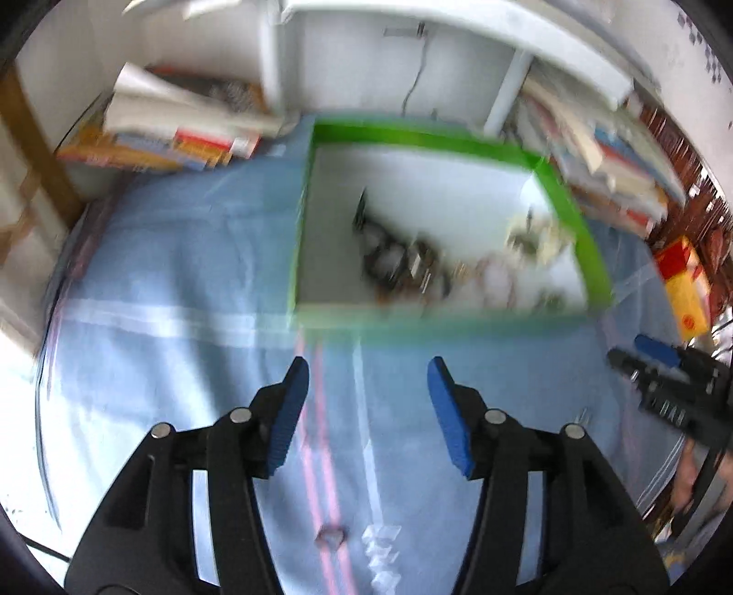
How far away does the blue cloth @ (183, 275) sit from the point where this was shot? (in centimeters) 23.1
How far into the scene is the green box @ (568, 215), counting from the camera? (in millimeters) 243
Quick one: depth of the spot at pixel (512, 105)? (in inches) 12.9
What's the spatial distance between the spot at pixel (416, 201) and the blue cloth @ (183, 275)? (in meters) 0.254
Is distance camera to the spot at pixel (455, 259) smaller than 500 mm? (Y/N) Y
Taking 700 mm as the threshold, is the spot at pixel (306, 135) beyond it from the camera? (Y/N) N
